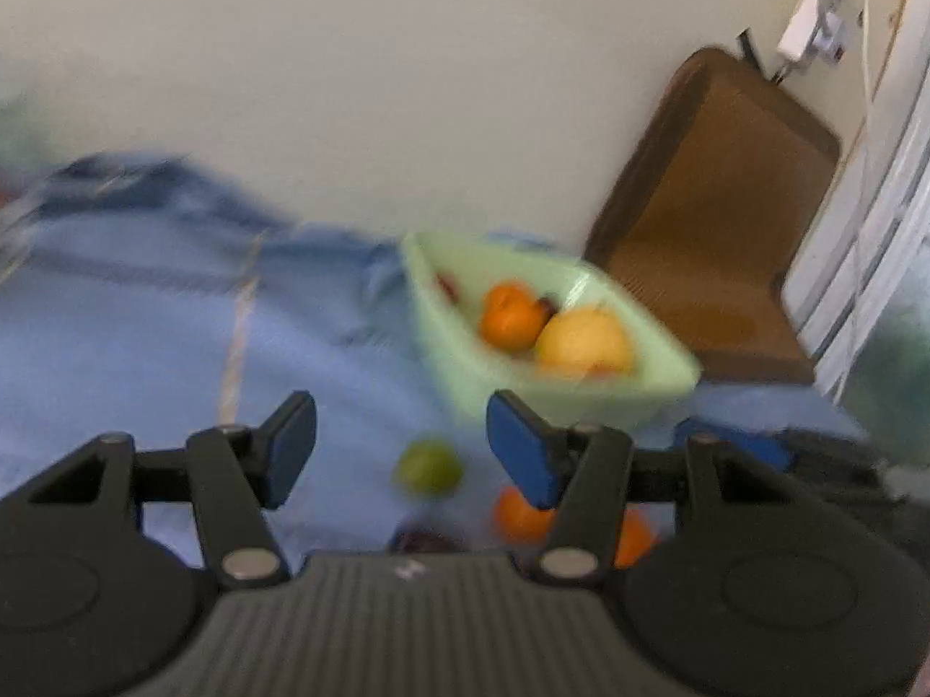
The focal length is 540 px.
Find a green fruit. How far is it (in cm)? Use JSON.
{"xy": [429, 466], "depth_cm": 21.9}
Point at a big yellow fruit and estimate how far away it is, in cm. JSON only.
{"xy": [584, 342], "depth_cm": 30.4}
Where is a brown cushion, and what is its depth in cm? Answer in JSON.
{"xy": [714, 216], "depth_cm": 48.6}
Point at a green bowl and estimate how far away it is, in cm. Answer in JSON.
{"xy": [469, 360], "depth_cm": 25.3}
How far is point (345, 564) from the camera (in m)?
0.057
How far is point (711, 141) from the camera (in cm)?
42.8
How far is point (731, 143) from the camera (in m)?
0.435
